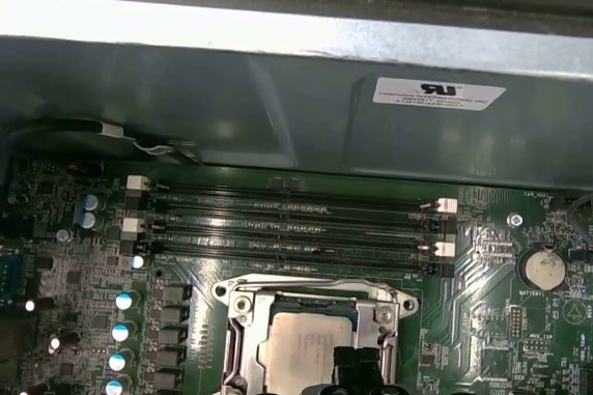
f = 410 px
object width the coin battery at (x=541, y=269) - 2.3 cm
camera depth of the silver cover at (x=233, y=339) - 19.8 cm
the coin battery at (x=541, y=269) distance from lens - 20.2 cm
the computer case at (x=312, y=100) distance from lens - 11.2 cm
